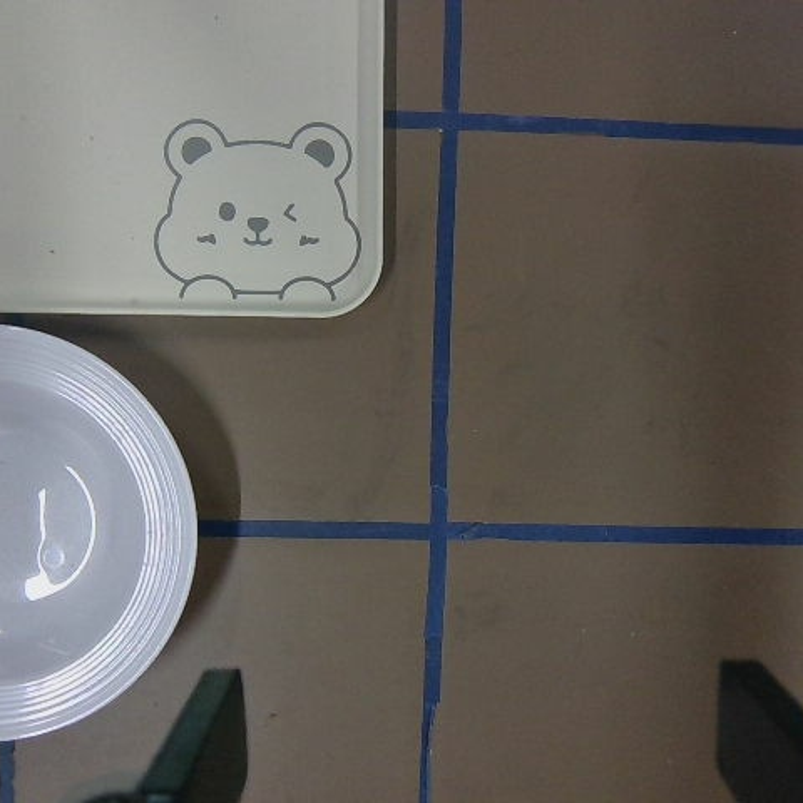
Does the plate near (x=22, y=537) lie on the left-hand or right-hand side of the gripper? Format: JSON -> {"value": "left"}
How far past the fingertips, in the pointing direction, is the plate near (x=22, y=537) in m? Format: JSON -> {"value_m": 0.276}
